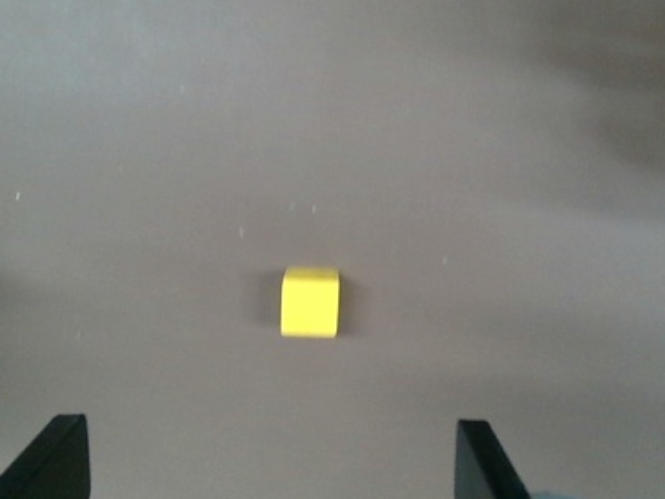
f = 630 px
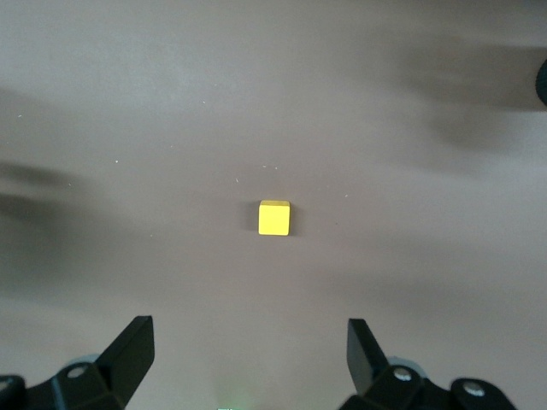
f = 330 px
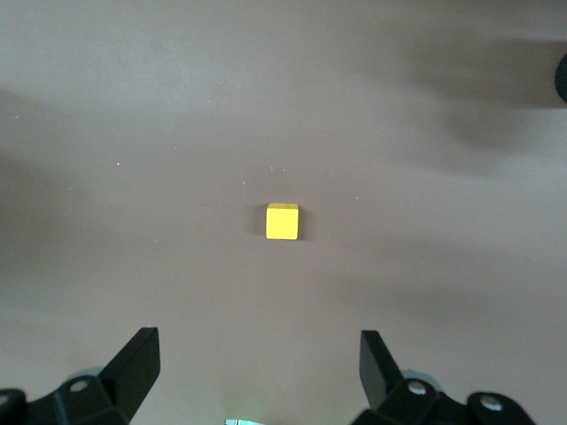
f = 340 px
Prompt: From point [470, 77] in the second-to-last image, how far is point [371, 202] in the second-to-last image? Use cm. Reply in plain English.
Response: Point [470, 77] in the second-to-last image and point [371, 202] in the second-to-last image are 25.5 centimeters apart.

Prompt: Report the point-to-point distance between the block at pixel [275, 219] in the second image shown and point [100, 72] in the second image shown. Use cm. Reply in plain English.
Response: The real-world distance between the block at pixel [275, 219] in the second image shown and point [100, 72] in the second image shown is approximately 39.3 centimeters.

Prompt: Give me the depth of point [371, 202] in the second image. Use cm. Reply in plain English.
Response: The range from the camera to point [371, 202] in the second image is 58.1 centimeters.

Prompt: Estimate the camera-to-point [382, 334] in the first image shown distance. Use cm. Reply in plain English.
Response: Point [382, 334] in the first image shown lies at roughly 60.9 centimeters from the camera.

